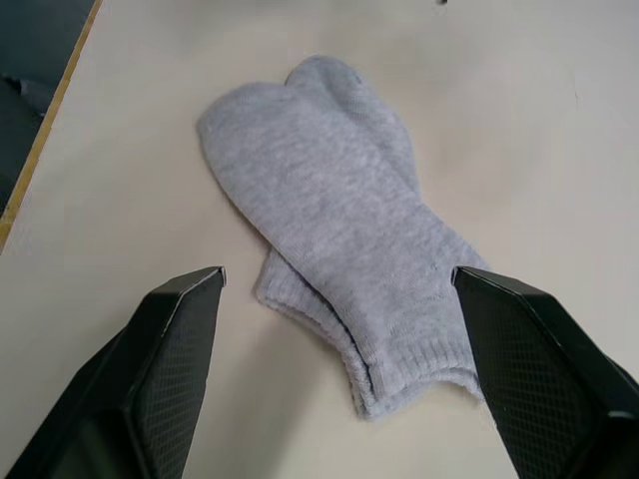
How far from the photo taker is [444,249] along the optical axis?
17.4 cm

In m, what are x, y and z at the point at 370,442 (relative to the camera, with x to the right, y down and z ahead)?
(0.019, 0.074, 0.139)

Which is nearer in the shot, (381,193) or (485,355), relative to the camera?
(485,355)

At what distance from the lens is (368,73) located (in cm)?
24.4

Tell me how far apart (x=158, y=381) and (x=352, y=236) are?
114mm

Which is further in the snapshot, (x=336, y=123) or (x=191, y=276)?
(x=336, y=123)

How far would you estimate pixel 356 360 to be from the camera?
145 millimetres

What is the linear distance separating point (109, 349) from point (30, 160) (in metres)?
0.13

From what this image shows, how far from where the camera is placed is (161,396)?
0.06 meters

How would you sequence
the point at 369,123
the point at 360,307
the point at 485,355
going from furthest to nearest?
the point at 369,123 → the point at 360,307 → the point at 485,355

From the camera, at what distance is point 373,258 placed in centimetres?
16.2

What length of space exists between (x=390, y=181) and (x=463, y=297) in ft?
0.32

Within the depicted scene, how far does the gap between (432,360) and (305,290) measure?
5.4 centimetres

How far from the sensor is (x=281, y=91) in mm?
196

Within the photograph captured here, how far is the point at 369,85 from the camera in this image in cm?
22.9

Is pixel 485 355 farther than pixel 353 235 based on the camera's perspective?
No

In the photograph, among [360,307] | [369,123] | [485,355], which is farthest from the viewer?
[369,123]

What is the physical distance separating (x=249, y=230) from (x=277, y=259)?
1.8cm

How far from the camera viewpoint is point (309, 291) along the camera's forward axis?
6.13 inches

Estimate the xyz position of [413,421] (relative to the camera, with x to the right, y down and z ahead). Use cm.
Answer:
(3.5, 6.9, 14.4)

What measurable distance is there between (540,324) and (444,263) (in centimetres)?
10.4

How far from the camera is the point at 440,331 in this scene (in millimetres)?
150

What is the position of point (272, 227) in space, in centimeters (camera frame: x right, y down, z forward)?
(-1.9, -0.4, 16.2)
